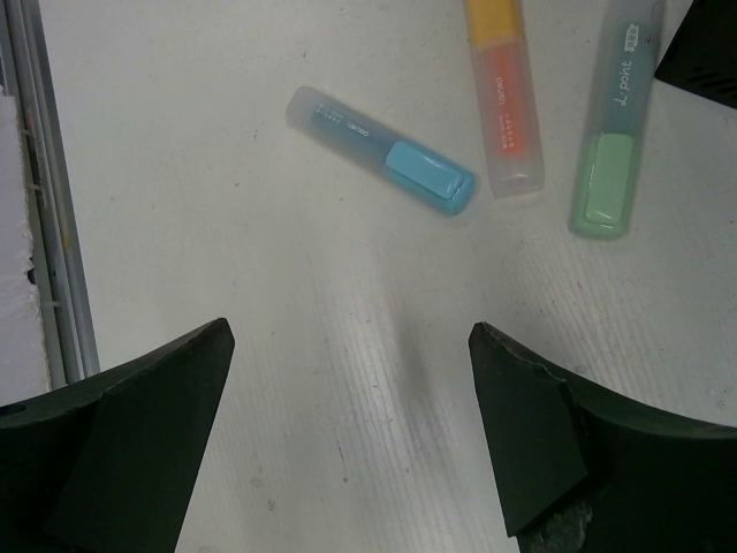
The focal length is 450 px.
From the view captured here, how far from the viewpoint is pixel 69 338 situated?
1.053 feet

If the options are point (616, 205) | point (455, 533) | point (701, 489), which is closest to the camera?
point (701, 489)

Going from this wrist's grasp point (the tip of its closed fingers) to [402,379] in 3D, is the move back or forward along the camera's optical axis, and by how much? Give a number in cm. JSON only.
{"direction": "forward", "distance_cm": 8.7}

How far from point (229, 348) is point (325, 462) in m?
0.121

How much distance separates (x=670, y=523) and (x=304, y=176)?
0.242 metres

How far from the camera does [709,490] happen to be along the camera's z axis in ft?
0.165

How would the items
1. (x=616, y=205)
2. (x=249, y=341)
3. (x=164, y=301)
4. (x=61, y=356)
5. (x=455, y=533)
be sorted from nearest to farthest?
(x=616, y=205)
(x=455, y=533)
(x=249, y=341)
(x=164, y=301)
(x=61, y=356)

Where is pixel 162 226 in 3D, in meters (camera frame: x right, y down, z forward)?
(-0.136, -0.038, 0.297)

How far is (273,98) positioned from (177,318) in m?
0.151

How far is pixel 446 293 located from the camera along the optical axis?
0.766 ft

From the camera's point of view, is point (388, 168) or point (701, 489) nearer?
point (701, 489)

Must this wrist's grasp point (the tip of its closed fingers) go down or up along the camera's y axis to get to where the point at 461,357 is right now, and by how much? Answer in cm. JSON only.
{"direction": "down", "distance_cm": 2.1}

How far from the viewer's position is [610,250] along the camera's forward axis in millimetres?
211

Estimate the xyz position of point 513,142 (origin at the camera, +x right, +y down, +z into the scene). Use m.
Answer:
(0.069, -0.068, 0.216)

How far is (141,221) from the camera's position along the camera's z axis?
0.303 m

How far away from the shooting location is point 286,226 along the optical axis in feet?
0.876

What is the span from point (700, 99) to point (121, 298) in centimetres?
34.7

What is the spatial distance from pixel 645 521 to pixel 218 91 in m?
0.312

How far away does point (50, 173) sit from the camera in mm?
346

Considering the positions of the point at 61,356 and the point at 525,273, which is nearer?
the point at 525,273

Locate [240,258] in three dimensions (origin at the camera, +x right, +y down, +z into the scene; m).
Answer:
(-0.079, -0.015, 0.275)

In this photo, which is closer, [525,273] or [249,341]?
[525,273]

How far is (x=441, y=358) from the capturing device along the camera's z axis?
0.757 ft

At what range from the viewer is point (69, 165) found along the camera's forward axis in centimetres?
33.1

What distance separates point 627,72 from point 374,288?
157 millimetres

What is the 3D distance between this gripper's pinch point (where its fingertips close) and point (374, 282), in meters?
0.099

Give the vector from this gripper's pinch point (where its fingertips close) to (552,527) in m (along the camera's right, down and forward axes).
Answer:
(0.041, 0.030, -0.064)
